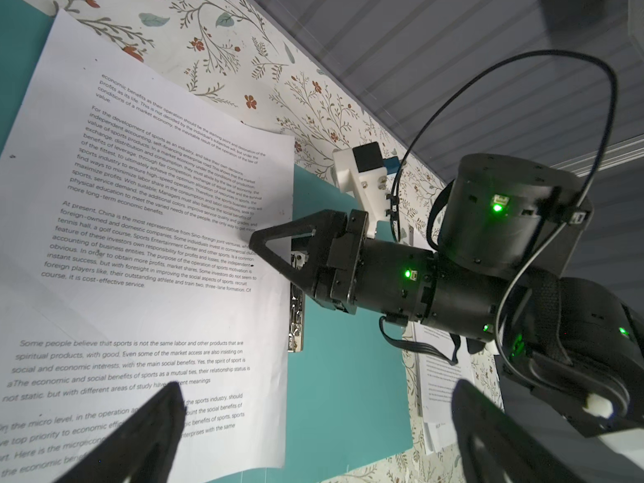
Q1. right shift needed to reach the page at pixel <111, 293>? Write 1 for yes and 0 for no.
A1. 0

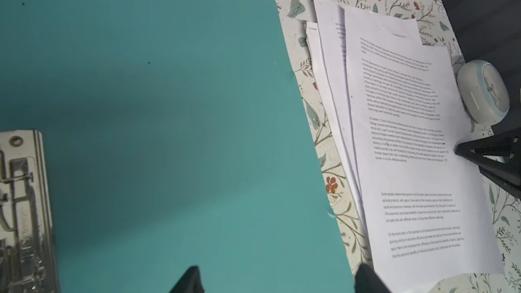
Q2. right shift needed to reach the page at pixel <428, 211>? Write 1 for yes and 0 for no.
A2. 1

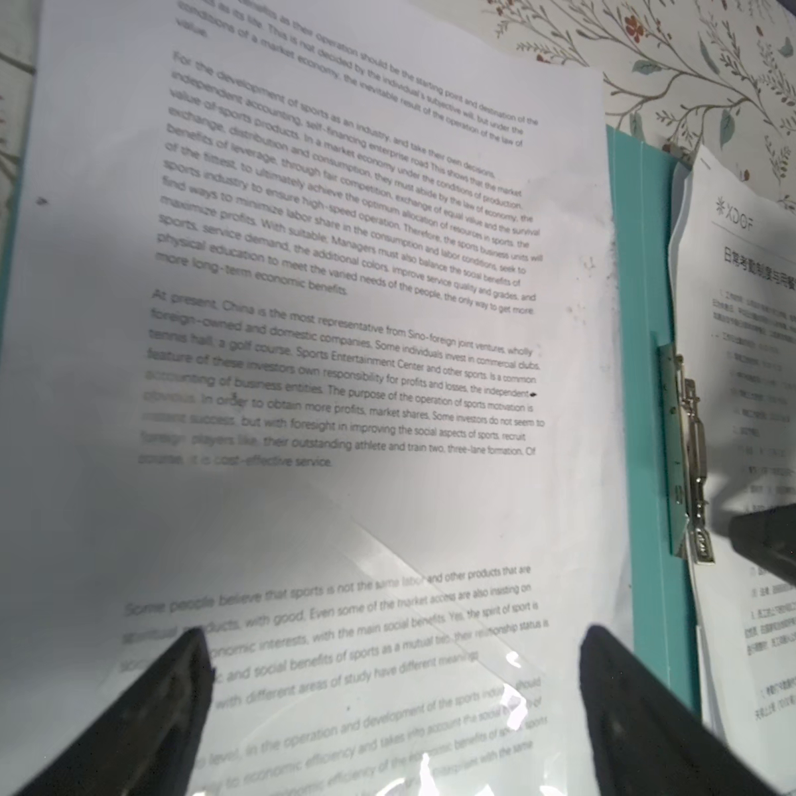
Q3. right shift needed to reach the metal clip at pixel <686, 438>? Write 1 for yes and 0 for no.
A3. 1

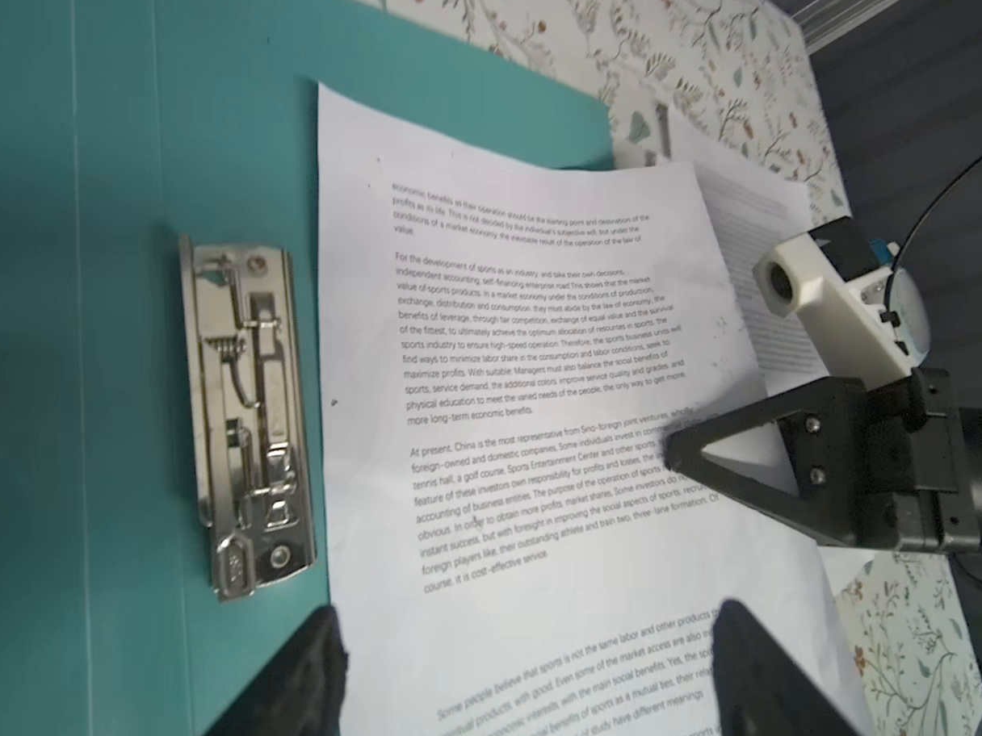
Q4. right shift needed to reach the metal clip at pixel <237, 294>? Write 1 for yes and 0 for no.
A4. 0

